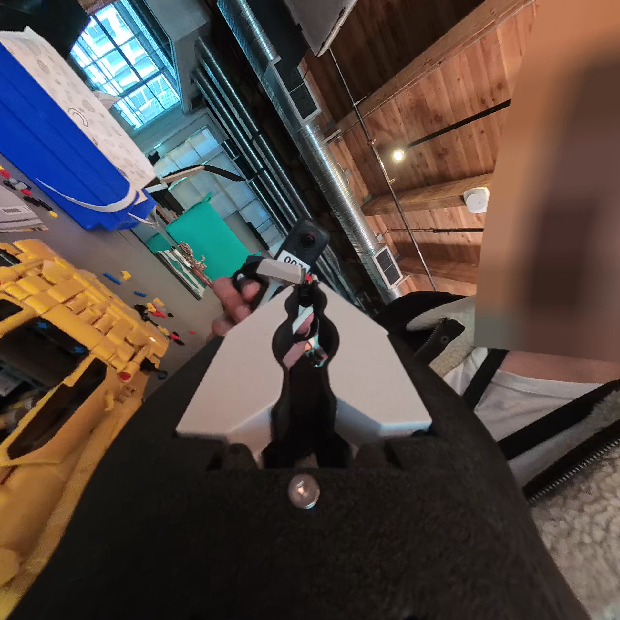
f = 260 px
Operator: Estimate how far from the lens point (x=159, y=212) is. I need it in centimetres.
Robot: ~230 cm
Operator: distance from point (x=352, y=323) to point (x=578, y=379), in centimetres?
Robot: ~29 cm
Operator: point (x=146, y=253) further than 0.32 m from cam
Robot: yes
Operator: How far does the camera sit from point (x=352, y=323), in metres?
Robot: ~0.10 m
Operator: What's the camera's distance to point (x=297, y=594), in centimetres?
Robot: ~4 cm
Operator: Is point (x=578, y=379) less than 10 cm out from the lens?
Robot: no
